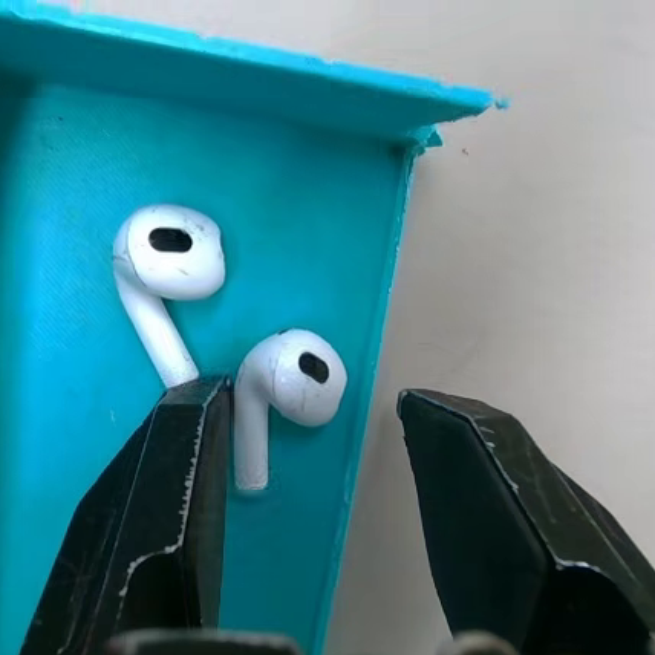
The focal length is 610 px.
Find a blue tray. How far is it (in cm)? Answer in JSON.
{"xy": [22, 123], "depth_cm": 9.8}
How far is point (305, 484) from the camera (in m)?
0.113
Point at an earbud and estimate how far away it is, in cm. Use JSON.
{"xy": [293, 371], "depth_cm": 9.9}
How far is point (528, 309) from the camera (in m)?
0.114
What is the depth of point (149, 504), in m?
0.066
